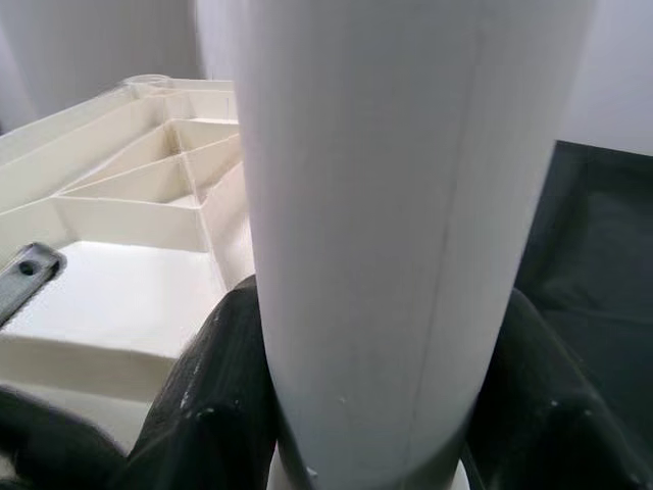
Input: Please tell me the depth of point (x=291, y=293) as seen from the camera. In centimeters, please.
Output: Roughly 5.4 centimetres.
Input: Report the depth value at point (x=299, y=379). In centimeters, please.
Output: Roughly 5.6 centimetres.
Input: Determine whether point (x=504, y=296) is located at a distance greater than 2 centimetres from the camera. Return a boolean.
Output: True
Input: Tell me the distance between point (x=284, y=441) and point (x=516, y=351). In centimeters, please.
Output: Roughly 3.8 centimetres.
